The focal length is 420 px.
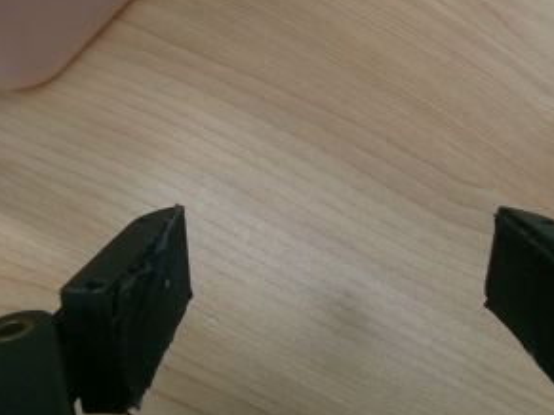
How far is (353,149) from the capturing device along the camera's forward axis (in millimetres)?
166

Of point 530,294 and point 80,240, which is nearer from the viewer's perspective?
point 530,294

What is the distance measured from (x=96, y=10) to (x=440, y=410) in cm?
19.3

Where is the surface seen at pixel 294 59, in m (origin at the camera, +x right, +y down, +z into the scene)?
(0.008, -0.063, 0.176)

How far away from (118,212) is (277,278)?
60mm

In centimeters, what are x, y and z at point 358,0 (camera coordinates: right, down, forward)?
(3.9, -9.7, 19.0)

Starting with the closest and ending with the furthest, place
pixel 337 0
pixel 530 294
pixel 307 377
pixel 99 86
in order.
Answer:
pixel 530 294, pixel 307 377, pixel 99 86, pixel 337 0

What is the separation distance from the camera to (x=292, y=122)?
0.167 m

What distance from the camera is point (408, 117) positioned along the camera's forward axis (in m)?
0.173

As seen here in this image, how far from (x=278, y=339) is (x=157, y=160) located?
7.8 cm

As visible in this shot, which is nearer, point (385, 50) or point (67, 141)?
point (67, 141)

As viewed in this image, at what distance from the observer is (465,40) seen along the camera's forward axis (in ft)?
0.623

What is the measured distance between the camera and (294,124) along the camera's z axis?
167 millimetres

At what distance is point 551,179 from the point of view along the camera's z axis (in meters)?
0.172

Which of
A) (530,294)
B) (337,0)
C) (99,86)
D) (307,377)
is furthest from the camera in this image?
(337,0)

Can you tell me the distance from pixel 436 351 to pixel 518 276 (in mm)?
73

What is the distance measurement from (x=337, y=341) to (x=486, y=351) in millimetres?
56

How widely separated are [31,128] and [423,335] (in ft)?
0.527

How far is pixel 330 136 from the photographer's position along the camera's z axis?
0.547 feet

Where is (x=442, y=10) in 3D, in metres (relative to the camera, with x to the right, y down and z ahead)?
(0.080, -0.096, 0.194)

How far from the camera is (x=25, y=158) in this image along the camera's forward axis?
15.1 cm

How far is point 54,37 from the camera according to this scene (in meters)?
0.150

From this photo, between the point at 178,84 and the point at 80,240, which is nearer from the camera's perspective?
the point at 80,240
